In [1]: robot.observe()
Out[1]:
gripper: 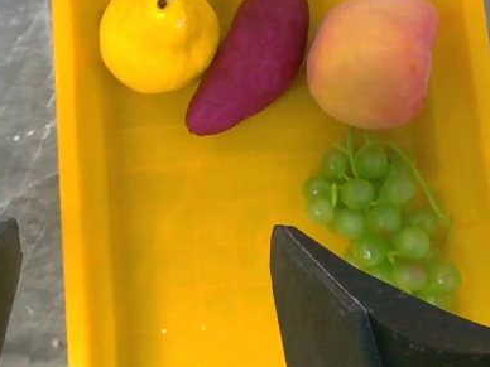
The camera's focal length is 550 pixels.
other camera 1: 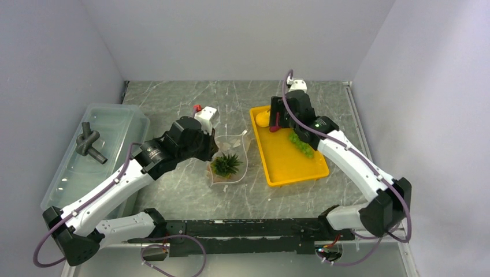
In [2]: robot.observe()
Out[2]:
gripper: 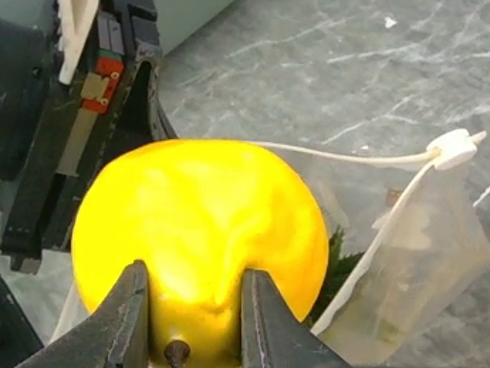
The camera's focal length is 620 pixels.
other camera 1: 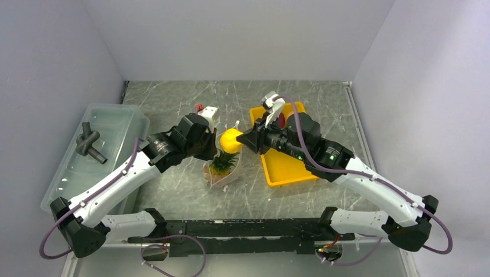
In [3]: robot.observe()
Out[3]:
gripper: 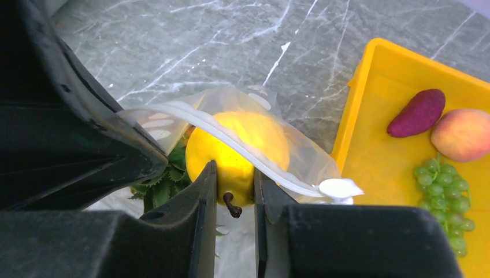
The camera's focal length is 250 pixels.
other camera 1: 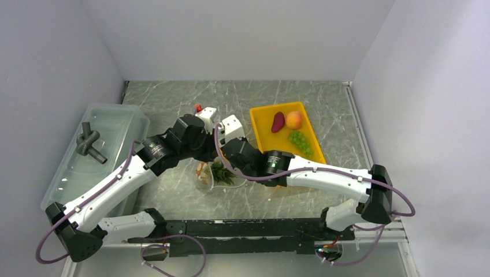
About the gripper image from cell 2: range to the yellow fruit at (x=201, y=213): 15.5 centimeters
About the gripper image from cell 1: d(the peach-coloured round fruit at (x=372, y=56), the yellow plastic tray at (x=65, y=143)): 17.8 centimeters
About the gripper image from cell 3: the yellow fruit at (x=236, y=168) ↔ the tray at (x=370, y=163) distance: 31.9 centimeters
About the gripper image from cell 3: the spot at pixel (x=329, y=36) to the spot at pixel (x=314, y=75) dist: 8.0 centimeters
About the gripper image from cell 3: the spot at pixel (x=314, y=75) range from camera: 41.4 centimeters
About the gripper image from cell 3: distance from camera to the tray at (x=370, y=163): 39.0 centimeters
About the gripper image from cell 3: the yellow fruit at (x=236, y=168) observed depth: 13.8 centimeters
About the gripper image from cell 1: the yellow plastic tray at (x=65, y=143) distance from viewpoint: 30.8 centimeters
